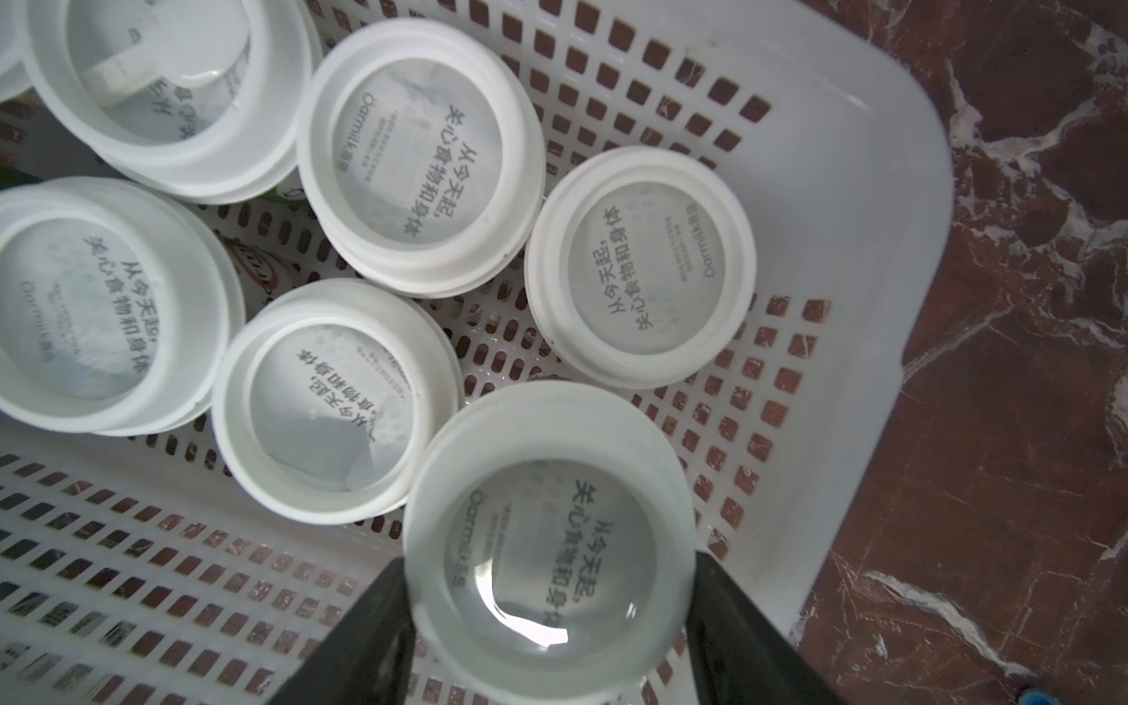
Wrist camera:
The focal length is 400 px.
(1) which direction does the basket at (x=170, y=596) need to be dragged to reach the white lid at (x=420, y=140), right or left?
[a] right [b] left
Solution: a
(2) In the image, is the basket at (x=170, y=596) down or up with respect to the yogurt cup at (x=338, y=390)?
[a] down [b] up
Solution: a
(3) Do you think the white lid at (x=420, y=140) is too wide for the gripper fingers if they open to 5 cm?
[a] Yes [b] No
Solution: a
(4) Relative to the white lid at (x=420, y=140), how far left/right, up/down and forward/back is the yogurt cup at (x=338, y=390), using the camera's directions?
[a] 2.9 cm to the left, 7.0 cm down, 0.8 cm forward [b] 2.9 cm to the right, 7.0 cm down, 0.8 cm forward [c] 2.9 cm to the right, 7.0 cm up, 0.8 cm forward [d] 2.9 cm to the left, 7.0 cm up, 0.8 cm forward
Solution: a
